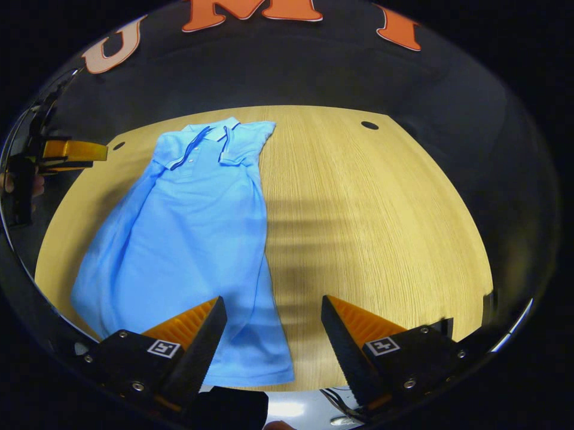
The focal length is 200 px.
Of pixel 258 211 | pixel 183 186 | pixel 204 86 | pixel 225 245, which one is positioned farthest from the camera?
pixel 204 86

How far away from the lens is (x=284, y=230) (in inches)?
9.73

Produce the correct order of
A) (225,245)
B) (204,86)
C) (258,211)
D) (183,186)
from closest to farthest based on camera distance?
(225,245) < (258,211) < (183,186) < (204,86)

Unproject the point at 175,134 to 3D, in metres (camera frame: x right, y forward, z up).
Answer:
(-0.274, 0.382, 0.234)

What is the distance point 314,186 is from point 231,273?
0.190 meters

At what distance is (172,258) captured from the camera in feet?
0.693

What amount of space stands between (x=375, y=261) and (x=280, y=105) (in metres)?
0.567

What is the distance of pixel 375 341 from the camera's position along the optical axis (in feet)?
0.223

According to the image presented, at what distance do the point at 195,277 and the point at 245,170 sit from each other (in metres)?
0.208

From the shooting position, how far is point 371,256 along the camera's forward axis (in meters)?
0.224

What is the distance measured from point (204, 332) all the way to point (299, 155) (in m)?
0.341

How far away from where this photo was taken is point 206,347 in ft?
0.262

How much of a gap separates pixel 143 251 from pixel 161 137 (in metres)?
0.356

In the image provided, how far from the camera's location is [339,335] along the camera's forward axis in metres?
0.091

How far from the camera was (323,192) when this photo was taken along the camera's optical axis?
0.948 feet

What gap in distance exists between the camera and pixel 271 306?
184 mm

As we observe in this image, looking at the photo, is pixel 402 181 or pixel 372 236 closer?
pixel 372 236

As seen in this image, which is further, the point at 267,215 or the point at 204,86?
the point at 204,86

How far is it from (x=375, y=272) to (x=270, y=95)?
0.584 metres

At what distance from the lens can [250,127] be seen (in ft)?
1.309

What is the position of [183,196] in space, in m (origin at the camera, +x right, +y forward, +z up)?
(-0.168, 0.278, 0.036)

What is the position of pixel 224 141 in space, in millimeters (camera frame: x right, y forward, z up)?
(-132, 372, 182)

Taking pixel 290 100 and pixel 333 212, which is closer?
pixel 333 212
